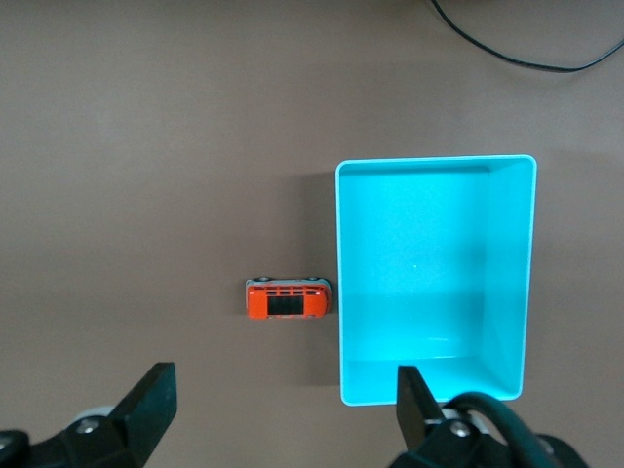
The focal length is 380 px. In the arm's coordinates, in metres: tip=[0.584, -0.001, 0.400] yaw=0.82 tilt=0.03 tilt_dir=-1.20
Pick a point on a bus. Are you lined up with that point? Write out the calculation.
Bus: pixel (287, 298)
Going straight down, the gripper lands at: (307, 238)
Error right in the picture ≈ -0.028 m
Error up in the picture ≈ -0.077 m
Picture right, in the arm's axes = (cos(yaw), sin(yaw)) = (cos(0.82), sin(0.82)) = (0.682, 0.731)
Picture up, in the arm's axes = (-sin(yaw), cos(yaw)) = (-0.731, 0.682)
Move = error right * picture right + error up * picture up = -0.028 * (0.682, 0.731) + (-0.077) * (-0.731, 0.682) = (0.037, -0.073) m
New position = tip + move = (0.584, -0.001) + (0.037, -0.073) = (0.621, -0.074) m
Distance to move = sqrt(0.037^2 + (-0.073)^2) = 0.082 m
Lined up (within 0.02 m)? 0.082 >= 0.02, so no
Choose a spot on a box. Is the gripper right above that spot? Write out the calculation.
Box: pixel (429, 263)
Going straight down, the gripper lands at: (307, 238)
Error right in the picture ≈ 0.184 m
Error up in the picture ≈ -0.042 m
Picture right, in the arm's axes = (cos(yaw), sin(yaw)) = (cos(0.82), sin(0.82)) = (0.682, 0.731)
Picture up, in the arm's axes = (-sin(yaw), cos(yaw)) = (-0.731, 0.682)
Move = error right * picture right + error up * picture up = 0.184 * (0.682, 0.731) + (-0.042) * (-0.731, 0.682) = (0.156, 0.106) m
New position = tip + move = (0.584, -0.001) + (0.156, 0.106) = (0.740, 0.105) m
Distance to move = sqrt(0.156^2 + 0.106^2) = 0.189 m
Lined up (within 0.02 m)? 0.189 >= 0.02, so no
